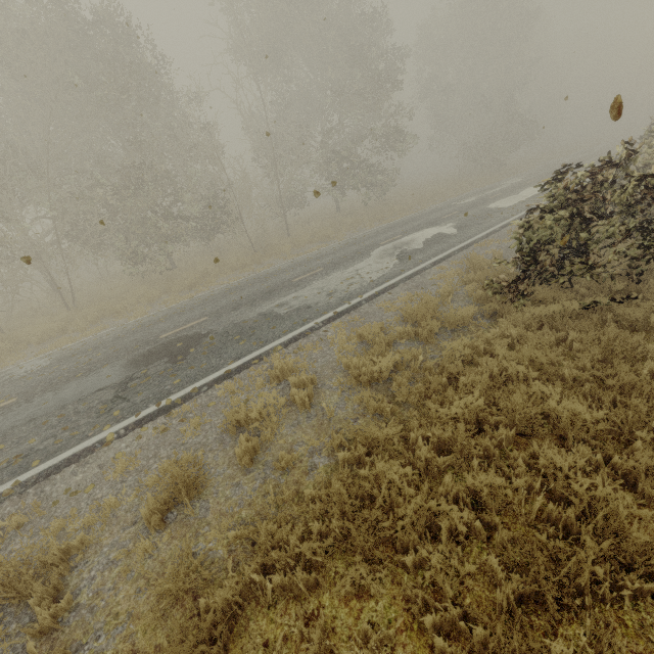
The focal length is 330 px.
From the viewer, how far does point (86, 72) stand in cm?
1480

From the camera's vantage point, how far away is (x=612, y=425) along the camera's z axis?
429cm

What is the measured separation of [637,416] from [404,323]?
4.61 metres

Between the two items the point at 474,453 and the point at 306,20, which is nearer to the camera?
the point at 474,453

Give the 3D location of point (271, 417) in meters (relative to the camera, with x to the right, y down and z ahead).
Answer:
(-1.00, 1.62, 5.85)

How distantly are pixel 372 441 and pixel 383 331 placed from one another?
3.58 metres

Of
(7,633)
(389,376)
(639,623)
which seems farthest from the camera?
(389,376)

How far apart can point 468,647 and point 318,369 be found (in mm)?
4821

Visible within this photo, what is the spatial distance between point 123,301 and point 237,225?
25.4 ft

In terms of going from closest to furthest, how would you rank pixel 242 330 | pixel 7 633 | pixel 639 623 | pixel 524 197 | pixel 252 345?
pixel 639 623 → pixel 7 633 → pixel 252 345 → pixel 242 330 → pixel 524 197

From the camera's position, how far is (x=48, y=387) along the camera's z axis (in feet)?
27.0

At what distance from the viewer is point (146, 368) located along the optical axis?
321 inches

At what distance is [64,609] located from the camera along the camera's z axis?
3561 mm

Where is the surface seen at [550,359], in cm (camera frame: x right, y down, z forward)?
(356, 51, 522)

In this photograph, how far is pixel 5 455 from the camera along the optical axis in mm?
6082

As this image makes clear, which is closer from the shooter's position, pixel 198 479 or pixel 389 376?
pixel 198 479

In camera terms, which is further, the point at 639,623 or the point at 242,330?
the point at 242,330

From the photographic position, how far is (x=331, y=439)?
201 inches

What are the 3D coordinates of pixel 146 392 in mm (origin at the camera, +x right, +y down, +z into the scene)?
(-3943, 1441, 7148)

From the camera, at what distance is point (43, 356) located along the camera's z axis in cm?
1088

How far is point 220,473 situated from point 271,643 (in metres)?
2.24
